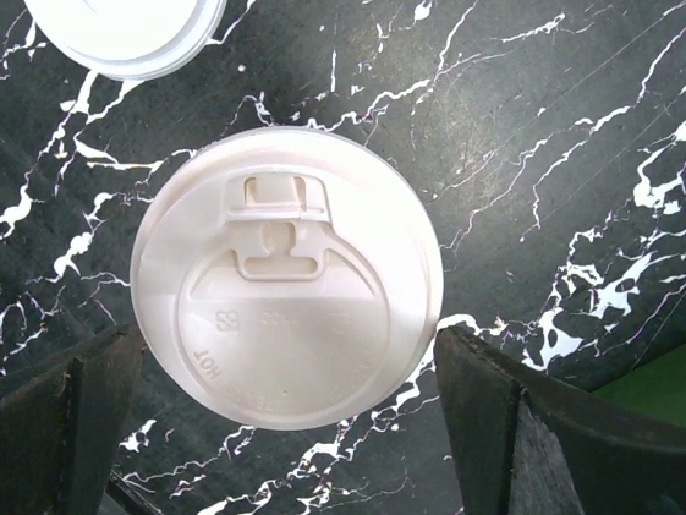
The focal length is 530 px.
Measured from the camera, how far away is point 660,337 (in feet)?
0.91

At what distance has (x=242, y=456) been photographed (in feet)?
0.97

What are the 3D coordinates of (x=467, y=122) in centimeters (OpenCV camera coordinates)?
(5.6, -6.1, 24.5)

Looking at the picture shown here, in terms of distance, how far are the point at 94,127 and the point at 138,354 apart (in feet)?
0.46

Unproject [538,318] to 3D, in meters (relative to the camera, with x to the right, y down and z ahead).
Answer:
(0.098, 0.031, 0.273)

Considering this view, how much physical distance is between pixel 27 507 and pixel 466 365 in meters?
0.09

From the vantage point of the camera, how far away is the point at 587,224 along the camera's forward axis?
25.9cm

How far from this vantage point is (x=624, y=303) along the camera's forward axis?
0.27m

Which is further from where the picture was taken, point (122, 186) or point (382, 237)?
point (122, 186)

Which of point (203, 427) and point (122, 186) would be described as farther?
point (203, 427)

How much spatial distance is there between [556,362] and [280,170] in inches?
8.31

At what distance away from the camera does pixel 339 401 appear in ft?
0.49

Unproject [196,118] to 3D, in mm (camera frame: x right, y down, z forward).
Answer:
(-68, -64, 242)

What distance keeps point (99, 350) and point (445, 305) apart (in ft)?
0.61

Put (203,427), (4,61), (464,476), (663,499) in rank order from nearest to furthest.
(663,499)
(464,476)
(4,61)
(203,427)

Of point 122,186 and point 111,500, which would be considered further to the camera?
point 111,500

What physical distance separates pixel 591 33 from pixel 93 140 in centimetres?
22.8

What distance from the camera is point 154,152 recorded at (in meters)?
0.25

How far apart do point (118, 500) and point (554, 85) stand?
1.068 feet

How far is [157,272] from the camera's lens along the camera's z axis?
0.444ft

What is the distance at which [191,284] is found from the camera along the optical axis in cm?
13.6

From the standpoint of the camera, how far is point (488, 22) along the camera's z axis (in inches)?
9.20

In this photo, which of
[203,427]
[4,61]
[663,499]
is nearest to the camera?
[663,499]
